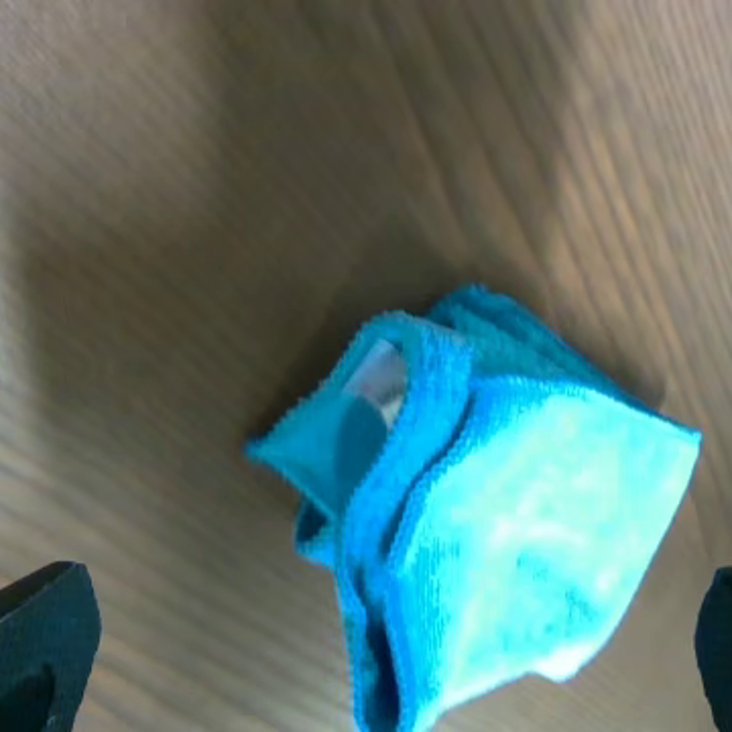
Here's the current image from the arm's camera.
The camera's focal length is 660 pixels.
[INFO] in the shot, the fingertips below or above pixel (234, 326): Below.
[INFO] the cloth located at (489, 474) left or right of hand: Right.
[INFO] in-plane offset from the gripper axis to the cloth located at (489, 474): Right: 0.028 meters and down: 0.036 meters.
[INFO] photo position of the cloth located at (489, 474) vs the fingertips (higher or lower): Higher.
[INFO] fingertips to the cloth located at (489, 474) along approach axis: 0.082 meters.
